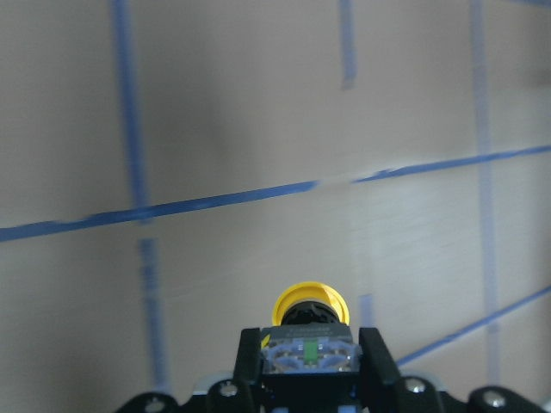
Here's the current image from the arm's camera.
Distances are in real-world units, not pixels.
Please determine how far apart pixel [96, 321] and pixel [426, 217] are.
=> 41.1 centimetres
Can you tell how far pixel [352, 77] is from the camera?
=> 46.5 centimetres
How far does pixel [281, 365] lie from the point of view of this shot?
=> 13.6 centimetres
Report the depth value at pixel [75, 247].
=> 32.1 centimetres
